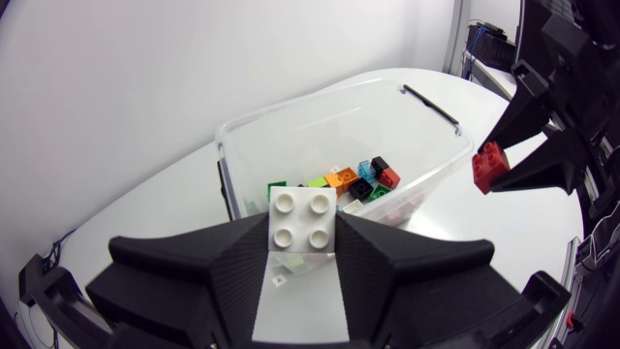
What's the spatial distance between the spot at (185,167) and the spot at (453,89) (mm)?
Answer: 897 mm
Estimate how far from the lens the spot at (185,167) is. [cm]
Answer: 47.2 cm
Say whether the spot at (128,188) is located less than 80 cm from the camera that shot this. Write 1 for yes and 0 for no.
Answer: 1
